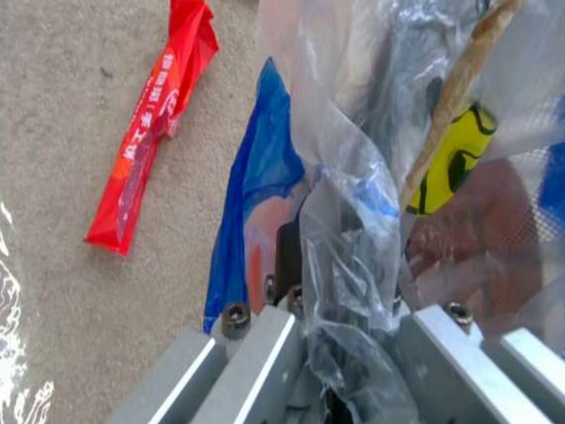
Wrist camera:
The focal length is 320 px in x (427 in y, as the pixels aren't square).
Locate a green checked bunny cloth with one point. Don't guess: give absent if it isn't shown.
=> absent
How long would a straight line from the surface at column 243, row 80 to the surface at column 160, row 319 be? (in meters)
=> The surface at column 243, row 80 and the surface at column 160, row 319 are 0.252 metres apart.
Where in the image do you see the red wrapper, and how far from the camera (in meters)? Don't guess: give absent if it isn't shown.
=> column 154, row 119, 0.347 metres
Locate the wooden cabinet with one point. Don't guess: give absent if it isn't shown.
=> absent
